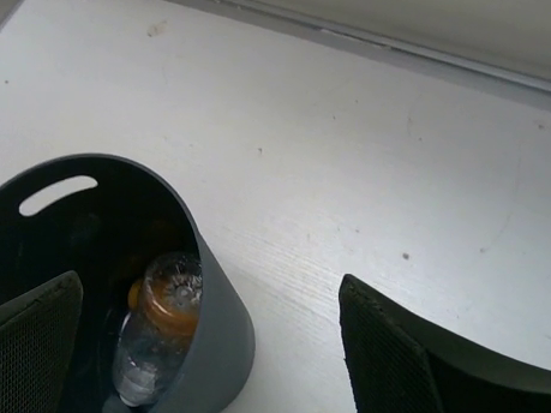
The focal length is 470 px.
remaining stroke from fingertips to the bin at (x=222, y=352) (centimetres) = 6
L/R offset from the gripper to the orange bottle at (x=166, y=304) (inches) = left by 2
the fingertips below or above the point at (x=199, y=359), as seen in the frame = above
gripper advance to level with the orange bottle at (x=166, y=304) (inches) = 5
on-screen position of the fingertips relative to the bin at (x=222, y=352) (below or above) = above
